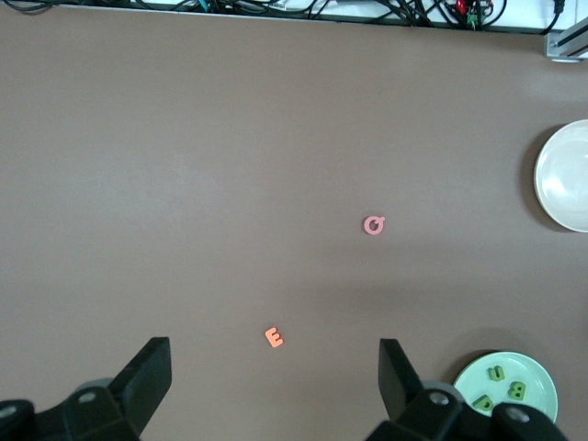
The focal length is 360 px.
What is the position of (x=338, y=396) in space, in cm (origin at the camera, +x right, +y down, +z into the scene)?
(7.4, 30.8, 63.3)

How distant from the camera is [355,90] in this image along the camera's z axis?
621 mm

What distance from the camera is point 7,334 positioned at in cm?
59.8

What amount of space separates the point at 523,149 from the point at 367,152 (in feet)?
0.941

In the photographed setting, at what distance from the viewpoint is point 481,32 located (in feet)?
2.072

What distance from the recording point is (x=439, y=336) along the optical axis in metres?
0.641

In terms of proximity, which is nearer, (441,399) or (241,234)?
(441,399)

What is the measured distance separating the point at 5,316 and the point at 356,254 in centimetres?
60.7

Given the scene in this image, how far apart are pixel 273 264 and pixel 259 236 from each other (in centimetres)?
5.4

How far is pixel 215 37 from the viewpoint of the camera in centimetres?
60.5

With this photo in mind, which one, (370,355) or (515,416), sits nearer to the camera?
(515,416)

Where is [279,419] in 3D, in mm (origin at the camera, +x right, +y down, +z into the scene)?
(-31, 347, 629)

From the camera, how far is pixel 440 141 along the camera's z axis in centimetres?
63.2

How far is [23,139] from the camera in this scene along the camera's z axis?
23.29 inches

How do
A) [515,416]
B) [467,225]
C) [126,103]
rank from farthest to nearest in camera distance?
1. [467,225]
2. [126,103]
3. [515,416]

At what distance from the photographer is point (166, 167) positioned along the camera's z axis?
23.85 inches

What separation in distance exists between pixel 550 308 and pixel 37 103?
3.194 ft
